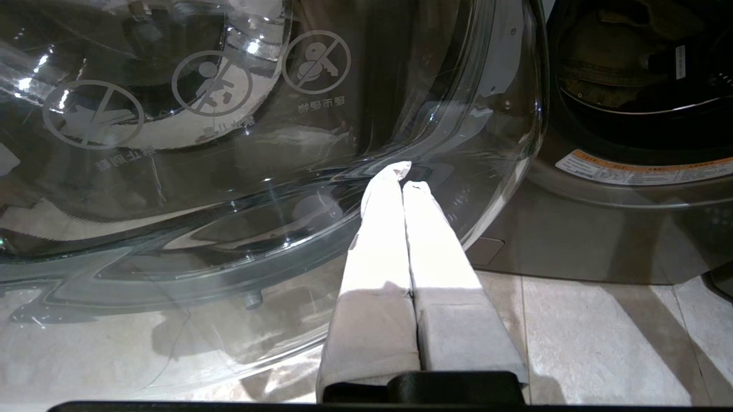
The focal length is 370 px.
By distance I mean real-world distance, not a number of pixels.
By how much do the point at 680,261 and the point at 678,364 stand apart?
0.202 meters

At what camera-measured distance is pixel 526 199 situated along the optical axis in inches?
22.23

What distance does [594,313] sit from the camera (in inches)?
29.72

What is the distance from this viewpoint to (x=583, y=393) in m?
0.672

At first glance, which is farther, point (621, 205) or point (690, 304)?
point (690, 304)

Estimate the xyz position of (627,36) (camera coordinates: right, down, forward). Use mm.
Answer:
(388, -259, 532)

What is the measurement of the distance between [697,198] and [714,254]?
0.221 m

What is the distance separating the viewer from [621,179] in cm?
54.8

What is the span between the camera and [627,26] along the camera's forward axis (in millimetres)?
522

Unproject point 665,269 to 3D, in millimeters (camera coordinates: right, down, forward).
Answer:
(599, 112, 719)

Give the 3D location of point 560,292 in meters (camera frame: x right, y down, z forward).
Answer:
(0.419, 0.169, 0.778)

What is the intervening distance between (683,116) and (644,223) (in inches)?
6.67

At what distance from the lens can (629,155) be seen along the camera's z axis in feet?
1.683

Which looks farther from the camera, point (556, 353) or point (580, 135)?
point (556, 353)

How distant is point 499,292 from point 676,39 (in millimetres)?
514

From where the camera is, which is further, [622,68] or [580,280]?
[580,280]

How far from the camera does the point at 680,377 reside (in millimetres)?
690

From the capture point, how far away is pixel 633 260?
692mm

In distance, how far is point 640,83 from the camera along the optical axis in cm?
55.8

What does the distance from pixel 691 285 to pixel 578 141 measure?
563 mm

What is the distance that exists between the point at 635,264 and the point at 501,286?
0.253m
